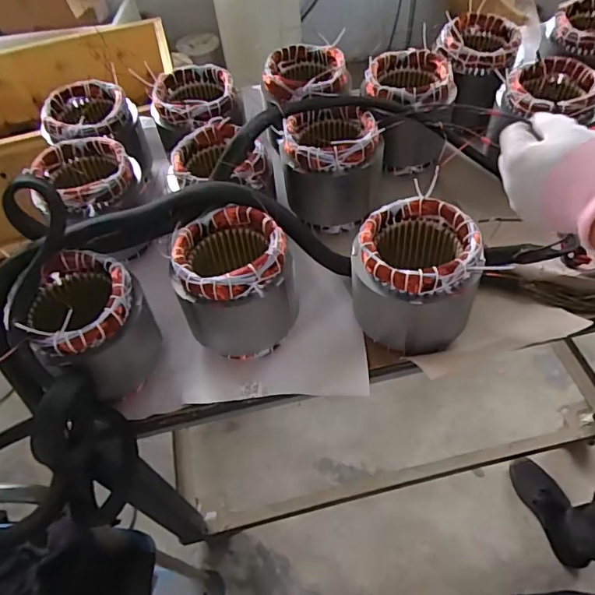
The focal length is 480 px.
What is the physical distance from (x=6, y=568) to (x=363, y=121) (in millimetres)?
771

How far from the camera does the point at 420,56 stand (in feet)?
2.65

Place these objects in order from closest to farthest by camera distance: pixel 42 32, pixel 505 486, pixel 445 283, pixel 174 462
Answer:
pixel 445 283 → pixel 174 462 → pixel 505 486 → pixel 42 32

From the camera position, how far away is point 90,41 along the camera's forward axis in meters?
1.58

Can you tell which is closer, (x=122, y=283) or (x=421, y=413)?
(x=122, y=283)

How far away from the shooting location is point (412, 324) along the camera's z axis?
1.872ft

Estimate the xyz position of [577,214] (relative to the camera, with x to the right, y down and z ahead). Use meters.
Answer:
(0.229, -0.068, 0.396)

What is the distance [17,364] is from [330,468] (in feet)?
3.28

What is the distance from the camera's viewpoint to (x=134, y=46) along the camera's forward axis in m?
1.60

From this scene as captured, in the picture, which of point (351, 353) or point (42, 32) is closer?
point (351, 353)

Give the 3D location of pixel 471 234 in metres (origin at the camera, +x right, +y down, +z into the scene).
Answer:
(0.201, -0.072, 0.558)

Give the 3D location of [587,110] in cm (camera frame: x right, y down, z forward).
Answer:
(42.5, -27.3, 70.7)

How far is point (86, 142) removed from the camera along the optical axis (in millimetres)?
699

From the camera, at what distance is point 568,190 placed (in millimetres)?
395

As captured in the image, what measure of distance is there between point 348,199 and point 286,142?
0.414 feet

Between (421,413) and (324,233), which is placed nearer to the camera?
(324,233)

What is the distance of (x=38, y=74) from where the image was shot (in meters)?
1.57

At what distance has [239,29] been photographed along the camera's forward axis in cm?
196.2

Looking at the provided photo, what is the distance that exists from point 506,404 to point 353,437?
0.45m

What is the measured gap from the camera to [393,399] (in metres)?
1.39

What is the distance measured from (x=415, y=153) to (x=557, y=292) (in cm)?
35.7

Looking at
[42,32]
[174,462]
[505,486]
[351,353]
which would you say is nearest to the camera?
[351,353]

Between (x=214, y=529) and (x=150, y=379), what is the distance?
0.60m
